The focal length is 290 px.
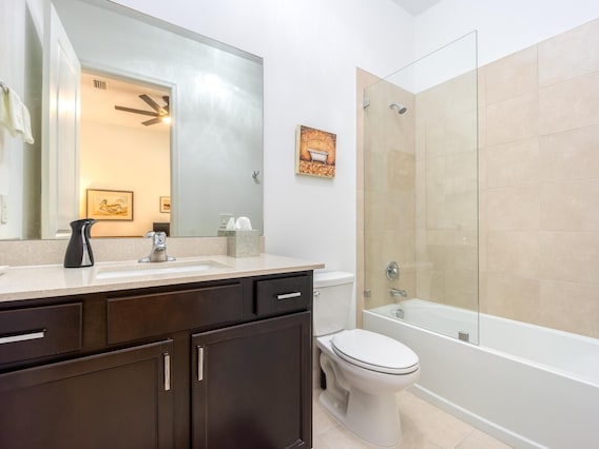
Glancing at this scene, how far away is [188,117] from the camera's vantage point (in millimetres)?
1467

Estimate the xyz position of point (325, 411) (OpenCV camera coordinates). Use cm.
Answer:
(15, 109, 166)

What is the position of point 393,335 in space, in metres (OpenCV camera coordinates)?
(0.65, 0.77, 1.97)

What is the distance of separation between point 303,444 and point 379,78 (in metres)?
2.42

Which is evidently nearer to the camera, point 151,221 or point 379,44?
point 151,221

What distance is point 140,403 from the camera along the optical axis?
33.7 inches

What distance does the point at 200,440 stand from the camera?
0.94m

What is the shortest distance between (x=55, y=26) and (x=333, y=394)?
226 cm

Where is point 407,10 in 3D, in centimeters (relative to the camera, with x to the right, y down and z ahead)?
(93, -185, 245)

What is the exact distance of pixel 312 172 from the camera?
6.12ft

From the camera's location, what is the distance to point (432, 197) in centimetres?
218

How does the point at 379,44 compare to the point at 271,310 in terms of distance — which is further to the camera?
the point at 379,44

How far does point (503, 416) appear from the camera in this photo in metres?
1.41

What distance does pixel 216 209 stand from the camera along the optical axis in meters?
1.54

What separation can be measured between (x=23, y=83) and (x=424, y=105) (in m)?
2.34

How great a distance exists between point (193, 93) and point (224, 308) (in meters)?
1.12

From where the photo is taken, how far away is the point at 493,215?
6.53 feet

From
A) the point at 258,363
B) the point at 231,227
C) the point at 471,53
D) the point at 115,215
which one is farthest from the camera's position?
the point at 471,53

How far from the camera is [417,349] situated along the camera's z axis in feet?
5.97

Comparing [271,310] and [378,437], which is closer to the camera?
[271,310]

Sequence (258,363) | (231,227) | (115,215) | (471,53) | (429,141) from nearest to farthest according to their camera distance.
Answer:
(258,363)
(115,215)
(231,227)
(471,53)
(429,141)

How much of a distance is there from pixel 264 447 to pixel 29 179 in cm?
138

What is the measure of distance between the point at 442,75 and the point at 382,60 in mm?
514
